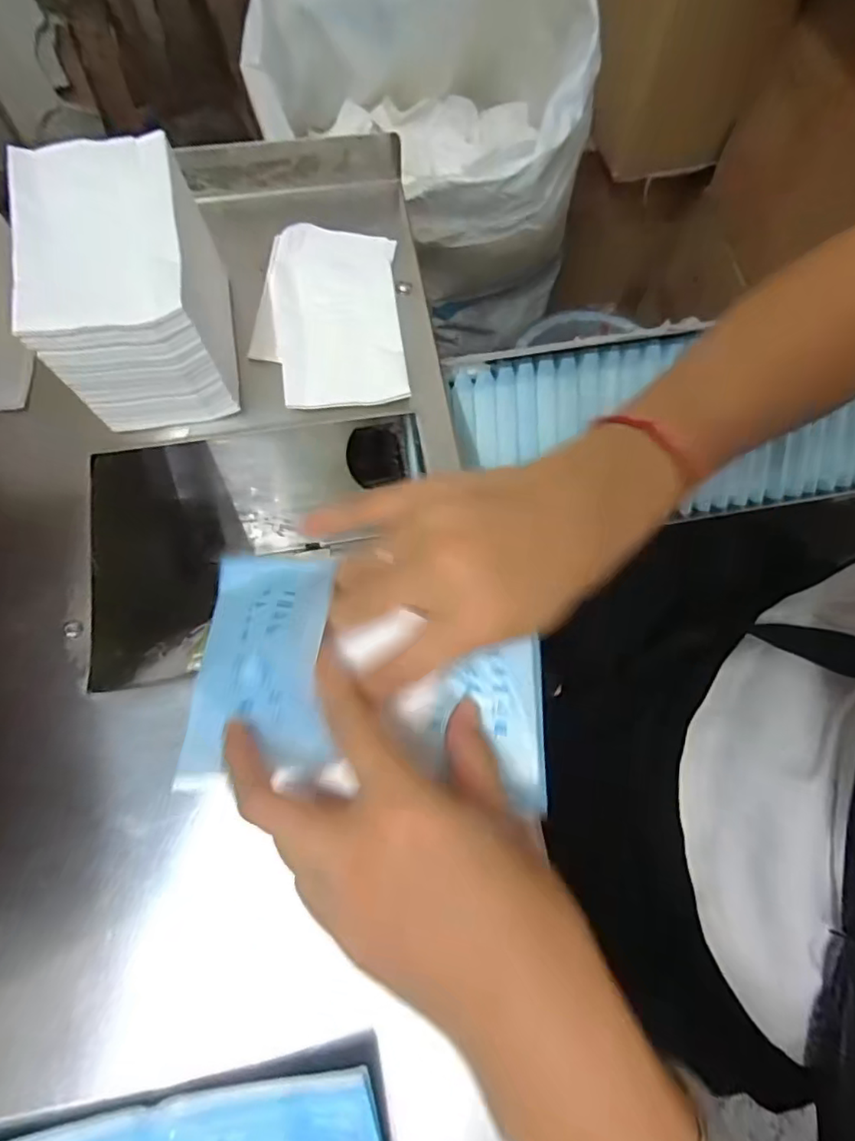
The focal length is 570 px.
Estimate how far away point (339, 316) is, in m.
0.319
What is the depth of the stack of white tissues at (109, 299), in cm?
27.4
